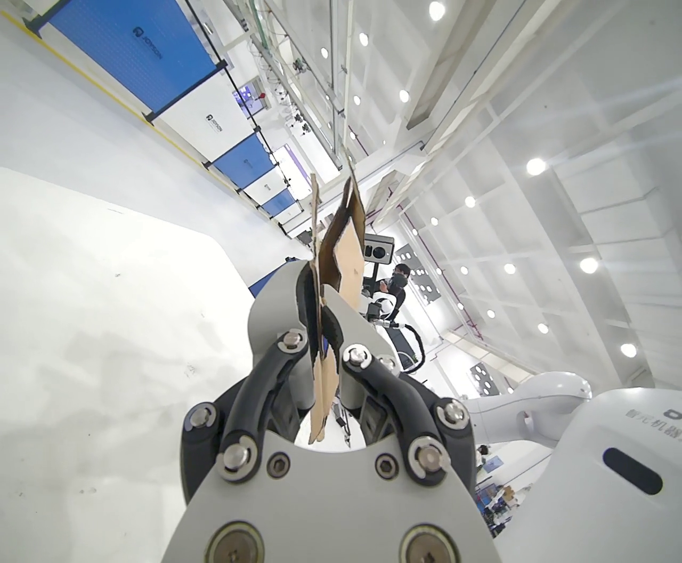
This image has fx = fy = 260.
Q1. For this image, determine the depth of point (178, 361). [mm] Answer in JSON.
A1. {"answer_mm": 356}

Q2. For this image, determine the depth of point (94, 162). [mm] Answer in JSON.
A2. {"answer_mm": 1577}

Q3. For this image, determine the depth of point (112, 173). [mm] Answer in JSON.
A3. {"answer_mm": 1699}

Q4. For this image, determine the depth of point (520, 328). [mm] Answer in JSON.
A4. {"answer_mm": 6014}

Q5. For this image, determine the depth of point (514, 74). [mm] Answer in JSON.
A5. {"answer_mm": 2892}

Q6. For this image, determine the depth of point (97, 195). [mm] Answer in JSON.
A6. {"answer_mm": 1446}

